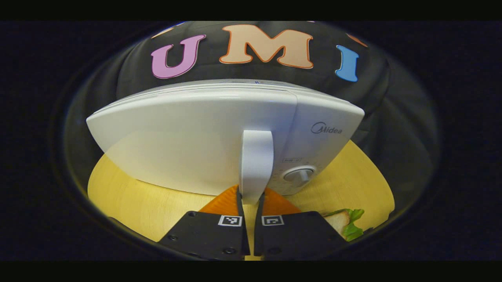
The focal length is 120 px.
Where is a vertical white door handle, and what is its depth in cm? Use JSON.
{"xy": [257, 156], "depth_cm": 9.5}
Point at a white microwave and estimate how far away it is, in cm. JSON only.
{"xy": [188, 145], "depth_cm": 11.9}
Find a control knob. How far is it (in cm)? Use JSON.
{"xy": [300, 174], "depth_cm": 14.6}
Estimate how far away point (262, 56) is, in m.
0.36
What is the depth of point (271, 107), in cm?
9.1
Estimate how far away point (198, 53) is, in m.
0.33
